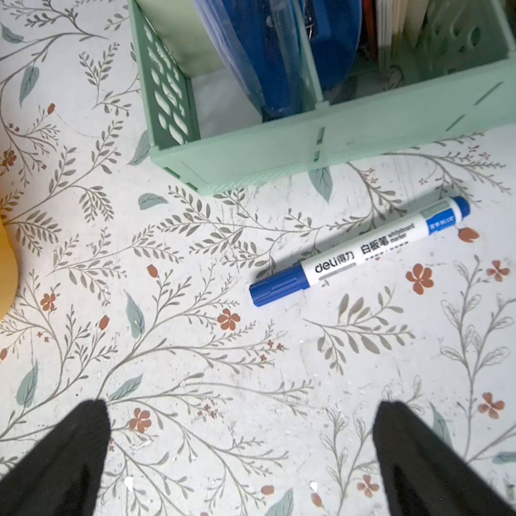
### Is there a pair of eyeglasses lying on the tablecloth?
No, there are no eyeglasses on the tablecloth.

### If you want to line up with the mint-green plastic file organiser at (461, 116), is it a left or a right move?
right

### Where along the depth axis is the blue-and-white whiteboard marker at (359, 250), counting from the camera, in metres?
0.222

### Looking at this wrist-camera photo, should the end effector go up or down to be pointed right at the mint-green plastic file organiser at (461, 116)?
up

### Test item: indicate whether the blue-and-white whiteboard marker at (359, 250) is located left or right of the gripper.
right

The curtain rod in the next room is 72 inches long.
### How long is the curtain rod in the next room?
72 inches

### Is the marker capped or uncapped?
Capped

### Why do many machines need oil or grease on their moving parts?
Lubrication reduces friction and wear between the parts as they move.

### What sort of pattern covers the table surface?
It has a floral pattern of trailing vines, leaves and small reddish-brown flowers on white.

